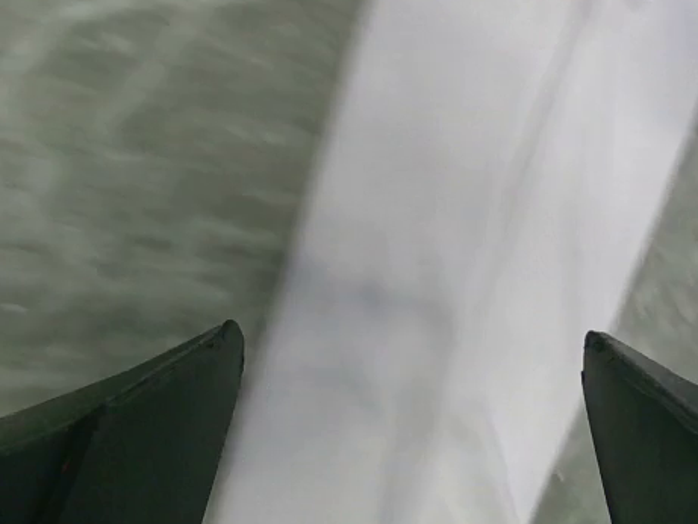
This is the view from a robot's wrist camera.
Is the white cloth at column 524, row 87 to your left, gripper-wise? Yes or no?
No
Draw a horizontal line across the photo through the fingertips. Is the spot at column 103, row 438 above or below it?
The spot at column 103, row 438 appears below the fingertips in the photo.
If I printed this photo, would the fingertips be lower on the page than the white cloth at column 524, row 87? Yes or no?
Yes.
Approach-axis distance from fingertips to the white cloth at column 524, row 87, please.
The white cloth at column 524, row 87: 178mm.
